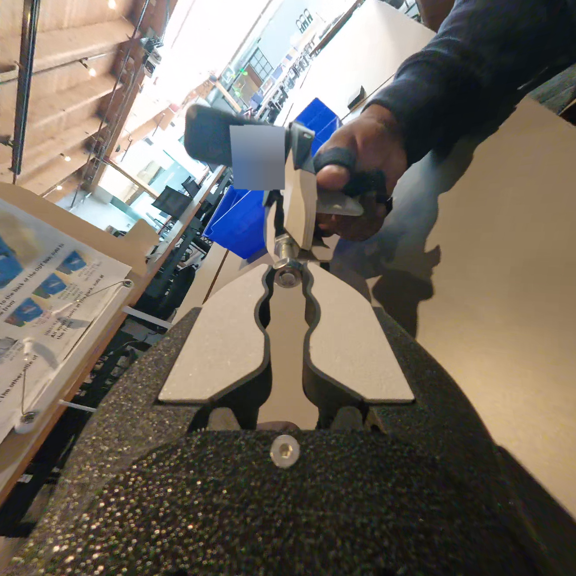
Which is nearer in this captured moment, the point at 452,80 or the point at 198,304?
the point at 452,80

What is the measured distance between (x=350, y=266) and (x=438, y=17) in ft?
5.658

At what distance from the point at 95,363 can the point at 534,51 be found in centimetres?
188.9

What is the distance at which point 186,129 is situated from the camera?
0.204m

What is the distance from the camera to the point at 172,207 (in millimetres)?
3069

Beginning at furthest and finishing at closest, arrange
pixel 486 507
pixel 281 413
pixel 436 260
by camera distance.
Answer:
1. pixel 281 413
2. pixel 436 260
3. pixel 486 507

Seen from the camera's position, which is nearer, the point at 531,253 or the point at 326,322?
the point at 326,322

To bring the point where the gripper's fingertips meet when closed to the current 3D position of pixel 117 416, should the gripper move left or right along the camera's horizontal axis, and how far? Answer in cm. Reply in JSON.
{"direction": "left", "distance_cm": 4.1}

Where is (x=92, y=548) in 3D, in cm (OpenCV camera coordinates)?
(-3.0, 4.0, 3.8)

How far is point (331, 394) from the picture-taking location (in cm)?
6.7

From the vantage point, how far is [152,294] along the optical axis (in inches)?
68.77

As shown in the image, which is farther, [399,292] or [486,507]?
[399,292]

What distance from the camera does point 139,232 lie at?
6.251ft

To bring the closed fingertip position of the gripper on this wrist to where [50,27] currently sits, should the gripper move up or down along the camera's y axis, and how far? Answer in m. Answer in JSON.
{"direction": "up", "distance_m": 3.550}

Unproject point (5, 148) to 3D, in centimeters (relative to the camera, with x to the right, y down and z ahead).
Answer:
(-438.8, -217.4, 375.5)

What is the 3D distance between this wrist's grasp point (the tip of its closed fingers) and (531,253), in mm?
166

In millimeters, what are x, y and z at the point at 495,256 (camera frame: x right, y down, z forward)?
(152, -23, 177)

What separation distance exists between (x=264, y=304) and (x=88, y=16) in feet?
20.525

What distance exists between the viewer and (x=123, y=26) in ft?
13.851

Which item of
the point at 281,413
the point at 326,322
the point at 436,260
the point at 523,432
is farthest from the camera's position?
the point at 281,413

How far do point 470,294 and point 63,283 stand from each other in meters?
0.475

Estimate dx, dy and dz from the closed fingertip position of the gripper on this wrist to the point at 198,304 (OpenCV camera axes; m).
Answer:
(-0.217, 0.052, 0.446)

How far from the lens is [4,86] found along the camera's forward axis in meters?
3.208

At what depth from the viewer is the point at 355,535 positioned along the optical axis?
0.039 metres

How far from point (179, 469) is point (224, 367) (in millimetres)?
27

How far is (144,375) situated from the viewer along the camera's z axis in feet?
0.223
